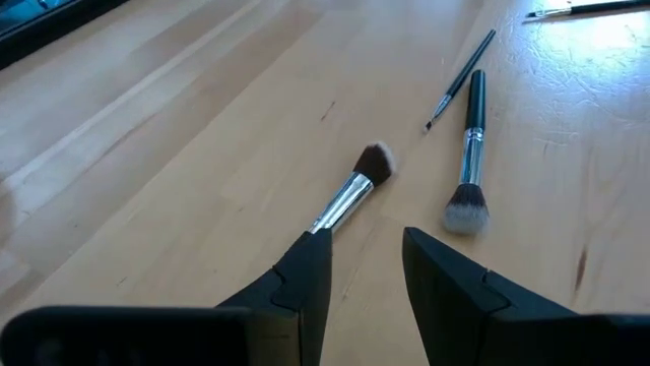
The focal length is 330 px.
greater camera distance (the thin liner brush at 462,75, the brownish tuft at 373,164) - The thin liner brush
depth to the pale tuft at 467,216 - 163 mm
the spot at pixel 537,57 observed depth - 256 mm
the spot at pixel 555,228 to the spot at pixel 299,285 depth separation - 100 mm
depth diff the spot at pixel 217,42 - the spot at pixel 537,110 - 87 mm
